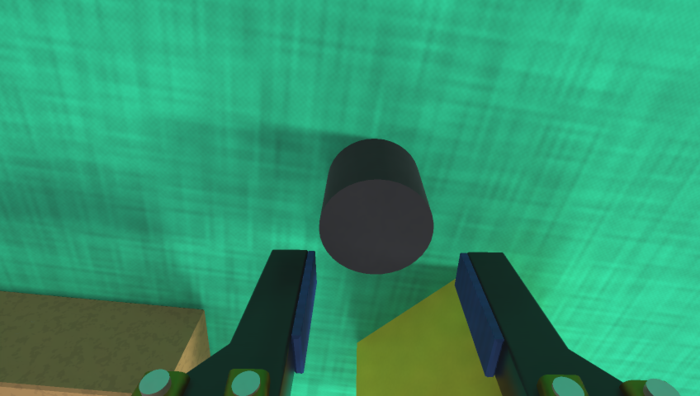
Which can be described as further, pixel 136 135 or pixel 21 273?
pixel 21 273

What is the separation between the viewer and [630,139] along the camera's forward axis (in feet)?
0.318

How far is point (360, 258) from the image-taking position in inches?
3.47

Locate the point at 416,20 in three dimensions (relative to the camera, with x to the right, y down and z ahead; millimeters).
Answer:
(15, -41, 85)

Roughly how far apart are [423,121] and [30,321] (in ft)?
0.455

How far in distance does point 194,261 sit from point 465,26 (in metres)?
0.105

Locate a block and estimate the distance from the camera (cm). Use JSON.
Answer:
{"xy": [423, 353], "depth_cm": 11.1}

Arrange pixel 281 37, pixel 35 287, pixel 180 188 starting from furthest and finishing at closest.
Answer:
pixel 35 287 > pixel 180 188 > pixel 281 37

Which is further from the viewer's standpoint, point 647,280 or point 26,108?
point 647,280

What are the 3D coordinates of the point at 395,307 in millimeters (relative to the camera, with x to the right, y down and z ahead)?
(16, 38, 129)

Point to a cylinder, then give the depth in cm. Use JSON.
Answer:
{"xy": [375, 209], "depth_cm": 8.1}

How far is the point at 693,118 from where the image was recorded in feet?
0.308

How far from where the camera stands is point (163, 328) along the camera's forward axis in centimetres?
12.3

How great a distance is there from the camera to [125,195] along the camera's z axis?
0.110m

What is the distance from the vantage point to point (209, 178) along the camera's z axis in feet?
0.349

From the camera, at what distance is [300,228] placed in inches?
4.48

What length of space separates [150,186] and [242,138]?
3.3 cm

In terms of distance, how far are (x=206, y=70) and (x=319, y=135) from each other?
1.26 inches

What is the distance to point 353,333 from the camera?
13.6cm
